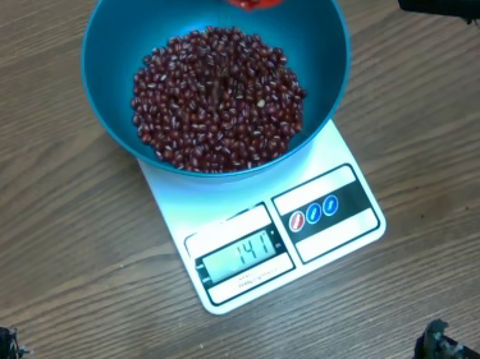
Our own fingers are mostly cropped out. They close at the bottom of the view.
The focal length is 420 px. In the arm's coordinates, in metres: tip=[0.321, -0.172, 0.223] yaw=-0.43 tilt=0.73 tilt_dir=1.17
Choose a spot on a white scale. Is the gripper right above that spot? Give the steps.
White scale: at (324, 217)
Spot straight below the gripper: (227, 331)
Error right in the image ≈ 0.074 m
Error up in the image ≈ 0.083 m
Image right, in the arm's axes = (cos(yaw), sin(yaw)) = (cos(-0.43), sin(-0.43)) = (0.909, -0.417)
Image up, in the arm's axes = (-sin(yaw), cos(yaw)) = (0.417, 0.909)
Move = error right · image right + error up · image up = 0.074 · (0.909, -0.417) + 0.083 · (0.417, 0.909) = (0.102, 0.045) m
Target = tip + move = (0.321, -0.172) + (0.102, 0.045) = (0.423, -0.127) m
Distance to move = √(0.102² + 0.045²) = 0.111 m
Lined up (within 0.02 m)? 0.111 ≥ 0.02, so no
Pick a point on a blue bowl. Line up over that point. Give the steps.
Blue bowl: at (108, 38)
Spot straight below the gripper: (227, 331)
Error right in the image ≈ -0.081 m
Error up in the image ≈ 0.192 m
Image right, in the arm's axes = (cos(yaw), sin(yaw)) = (cos(-0.43), sin(-0.43)) = (0.909, -0.417)
Image up, in the arm's axes = (-sin(yaw), cos(yaw)) = (0.417, 0.909)
Move = error right · image right + error up · image up = -0.081 · (0.909, -0.417) + 0.192 · (0.417, 0.909) = (0.006, 0.208) m
Target = tip + move = (0.321, -0.172) + (0.006, 0.208) = (0.327, 0.036) m
Distance to move = √(0.006² + 0.208²) = 0.208 m
Lined up before moving (within 0.02 m)? 0.208 ≥ 0.02, so no
